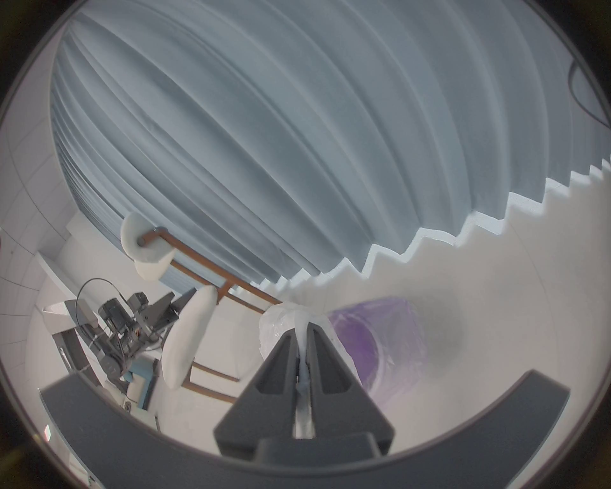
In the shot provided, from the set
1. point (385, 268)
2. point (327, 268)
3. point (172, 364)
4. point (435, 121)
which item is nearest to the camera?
point (435, 121)

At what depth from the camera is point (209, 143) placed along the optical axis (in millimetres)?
438

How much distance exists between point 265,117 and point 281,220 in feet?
1.140

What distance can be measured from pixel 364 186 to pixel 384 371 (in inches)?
16.98

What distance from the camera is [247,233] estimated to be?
2.449 ft

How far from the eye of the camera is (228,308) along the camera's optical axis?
1349mm

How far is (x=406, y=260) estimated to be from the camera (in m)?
0.570

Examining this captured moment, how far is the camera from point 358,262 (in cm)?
65.0

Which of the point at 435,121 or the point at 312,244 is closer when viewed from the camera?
the point at 435,121

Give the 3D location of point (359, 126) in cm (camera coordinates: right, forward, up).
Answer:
(14.2, 35.8, 30.5)

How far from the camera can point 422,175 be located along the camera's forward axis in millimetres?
380

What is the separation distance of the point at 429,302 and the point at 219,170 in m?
0.808

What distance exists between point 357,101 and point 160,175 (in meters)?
0.829

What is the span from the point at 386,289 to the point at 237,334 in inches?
39.58

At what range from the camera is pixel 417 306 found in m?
0.447

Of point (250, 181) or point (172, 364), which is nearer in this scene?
point (172, 364)

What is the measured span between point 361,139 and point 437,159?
0.198 m

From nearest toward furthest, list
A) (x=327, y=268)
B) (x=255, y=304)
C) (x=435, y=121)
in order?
1. (x=435, y=121)
2. (x=327, y=268)
3. (x=255, y=304)

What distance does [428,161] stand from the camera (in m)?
0.329

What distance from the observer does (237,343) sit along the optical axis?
95.3 cm

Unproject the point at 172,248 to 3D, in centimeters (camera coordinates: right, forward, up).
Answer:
(-42.4, 44.2, -1.0)

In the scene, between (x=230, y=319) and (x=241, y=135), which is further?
(x=230, y=319)

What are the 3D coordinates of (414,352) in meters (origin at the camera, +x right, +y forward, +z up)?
(0.228, 0.263, -0.223)
